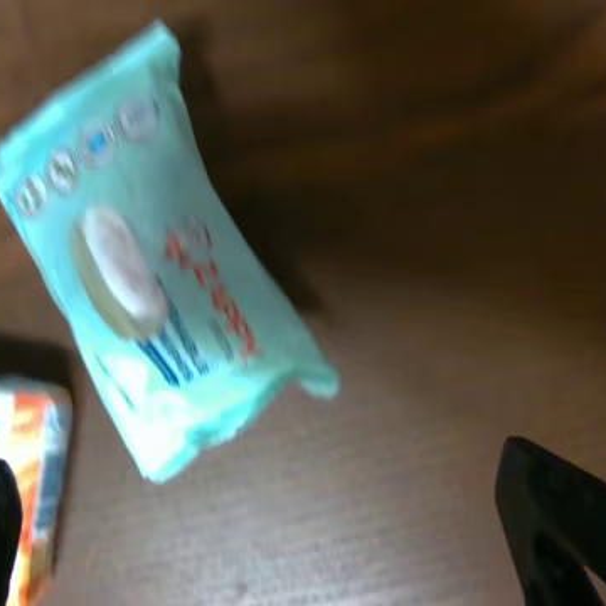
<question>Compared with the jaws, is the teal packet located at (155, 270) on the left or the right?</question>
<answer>Left, I think.</answer>
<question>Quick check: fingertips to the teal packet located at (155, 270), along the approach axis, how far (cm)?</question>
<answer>Approximately 7.5 centimeters.</answer>
